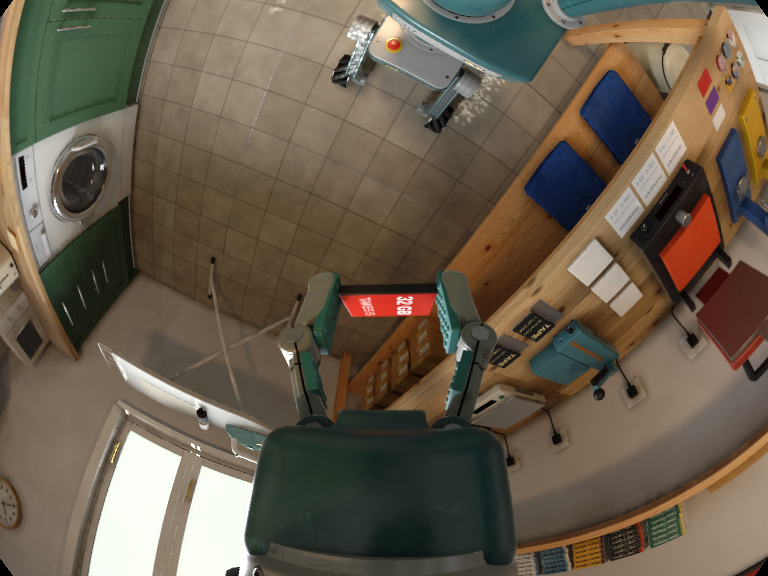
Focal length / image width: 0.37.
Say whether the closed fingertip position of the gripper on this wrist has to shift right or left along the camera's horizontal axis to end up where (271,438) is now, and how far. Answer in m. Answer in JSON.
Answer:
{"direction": "left", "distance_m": 0.027}

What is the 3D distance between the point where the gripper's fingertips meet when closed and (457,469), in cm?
8.1

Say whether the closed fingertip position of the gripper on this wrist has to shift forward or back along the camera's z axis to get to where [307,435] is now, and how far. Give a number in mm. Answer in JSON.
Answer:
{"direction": "back", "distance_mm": 65}

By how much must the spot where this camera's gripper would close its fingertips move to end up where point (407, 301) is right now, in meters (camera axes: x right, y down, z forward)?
(0.009, 0.002, 0.009)

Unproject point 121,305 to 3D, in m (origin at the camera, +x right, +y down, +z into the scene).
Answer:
(-1.895, 0.126, 1.419)

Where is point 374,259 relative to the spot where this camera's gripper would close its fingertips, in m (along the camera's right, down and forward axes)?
(-0.055, -0.163, 1.446)

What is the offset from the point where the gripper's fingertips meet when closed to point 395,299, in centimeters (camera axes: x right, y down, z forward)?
(0.3, 0.1, 0.6)

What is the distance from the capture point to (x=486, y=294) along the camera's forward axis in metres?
1.313

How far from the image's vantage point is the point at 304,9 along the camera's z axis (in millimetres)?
747

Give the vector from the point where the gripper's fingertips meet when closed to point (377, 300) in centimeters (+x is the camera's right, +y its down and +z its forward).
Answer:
(-0.5, 0.1, 0.7)

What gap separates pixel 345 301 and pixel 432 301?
0.131 feet

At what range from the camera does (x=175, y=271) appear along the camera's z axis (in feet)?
5.429

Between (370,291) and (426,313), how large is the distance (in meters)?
0.041

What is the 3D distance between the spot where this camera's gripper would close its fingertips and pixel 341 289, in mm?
21

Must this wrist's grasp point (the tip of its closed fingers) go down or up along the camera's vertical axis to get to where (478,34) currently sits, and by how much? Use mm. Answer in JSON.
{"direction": "up", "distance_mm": 392}

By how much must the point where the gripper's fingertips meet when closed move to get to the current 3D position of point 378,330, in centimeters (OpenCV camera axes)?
(-4.0, 28.8, 181.3)

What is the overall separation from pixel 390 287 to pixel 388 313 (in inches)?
1.18

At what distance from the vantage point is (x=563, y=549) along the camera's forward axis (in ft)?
1.555

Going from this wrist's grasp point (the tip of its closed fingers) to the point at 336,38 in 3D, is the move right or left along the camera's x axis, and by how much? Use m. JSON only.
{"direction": "left", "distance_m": 0.201}

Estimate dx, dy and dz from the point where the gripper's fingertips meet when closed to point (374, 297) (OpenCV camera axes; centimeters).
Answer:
(-0.6, 0.0, 0.3)
